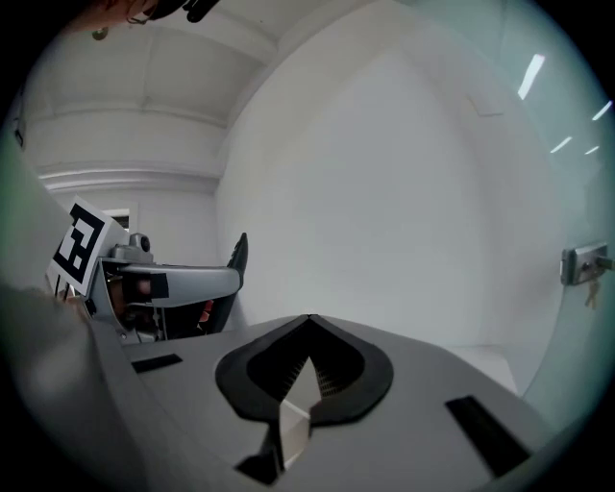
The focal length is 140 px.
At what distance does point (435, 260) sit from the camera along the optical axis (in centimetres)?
32.3

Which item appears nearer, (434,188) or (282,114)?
(434,188)

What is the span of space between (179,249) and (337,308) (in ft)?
5.978

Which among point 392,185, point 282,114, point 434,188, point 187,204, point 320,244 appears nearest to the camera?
point 434,188

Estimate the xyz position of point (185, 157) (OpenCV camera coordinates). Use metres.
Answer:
(-1.556, -1.106, 1.332)

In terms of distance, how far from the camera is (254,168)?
89.5 centimetres

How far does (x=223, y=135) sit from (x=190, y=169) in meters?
0.995

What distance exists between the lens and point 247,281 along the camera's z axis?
1.093 m

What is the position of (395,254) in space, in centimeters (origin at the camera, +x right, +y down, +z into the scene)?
(26.1, 2.9, 40.1)

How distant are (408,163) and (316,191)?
13.79 inches

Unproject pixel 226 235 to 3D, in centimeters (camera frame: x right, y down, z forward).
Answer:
(-84.1, -8.9, 135.2)

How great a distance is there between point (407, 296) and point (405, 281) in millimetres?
50

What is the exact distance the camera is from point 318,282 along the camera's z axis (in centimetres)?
61.3

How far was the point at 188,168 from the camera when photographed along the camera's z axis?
1.136 metres

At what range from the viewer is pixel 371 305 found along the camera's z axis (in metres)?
0.462

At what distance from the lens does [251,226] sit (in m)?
0.968

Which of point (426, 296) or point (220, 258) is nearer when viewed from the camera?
point (426, 296)

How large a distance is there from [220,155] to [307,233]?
5.549 feet

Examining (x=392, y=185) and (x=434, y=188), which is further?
(x=392, y=185)

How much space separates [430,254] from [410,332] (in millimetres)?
262

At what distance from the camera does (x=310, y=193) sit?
0.597m

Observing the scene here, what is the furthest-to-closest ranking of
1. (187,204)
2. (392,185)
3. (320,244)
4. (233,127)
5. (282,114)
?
1. (187,204)
2. (233,127)
3. (282,114)
4. (320,244)
5. (392,185)

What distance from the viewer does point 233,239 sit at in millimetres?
1208
